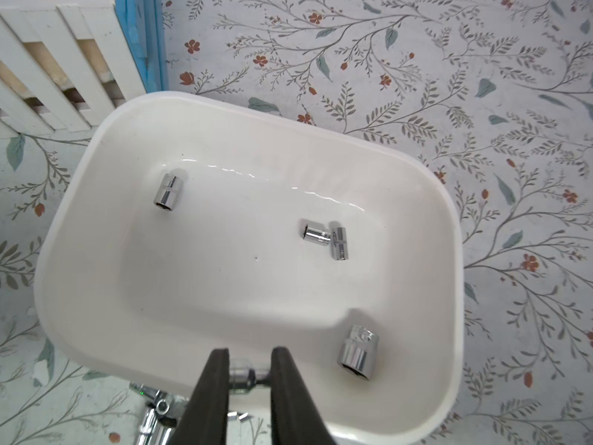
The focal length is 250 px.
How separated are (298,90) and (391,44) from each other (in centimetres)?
12.9

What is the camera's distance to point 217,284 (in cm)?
18.9

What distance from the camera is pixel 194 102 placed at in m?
0.160

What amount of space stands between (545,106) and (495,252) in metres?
0.183

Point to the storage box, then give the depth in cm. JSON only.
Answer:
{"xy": [433, 216], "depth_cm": 20.7}

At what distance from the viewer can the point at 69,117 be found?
18.1 centimetres

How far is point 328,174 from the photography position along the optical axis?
215mm

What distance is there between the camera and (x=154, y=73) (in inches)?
7.05

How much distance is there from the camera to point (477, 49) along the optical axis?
32.5 centimetres

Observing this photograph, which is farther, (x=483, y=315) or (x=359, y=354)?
(x=483, y=315)

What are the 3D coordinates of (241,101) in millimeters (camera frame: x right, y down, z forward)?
(-55, -111, 239)

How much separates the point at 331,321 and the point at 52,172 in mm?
262

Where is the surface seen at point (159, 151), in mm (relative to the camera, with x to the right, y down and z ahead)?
(-112, -54, 187)

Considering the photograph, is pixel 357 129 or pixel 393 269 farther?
pixel 357 129

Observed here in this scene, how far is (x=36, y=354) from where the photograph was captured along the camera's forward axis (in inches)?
5.93

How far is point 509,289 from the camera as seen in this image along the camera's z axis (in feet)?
0.827

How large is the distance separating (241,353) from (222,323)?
0.081 ft

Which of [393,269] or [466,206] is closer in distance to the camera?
[393,269]
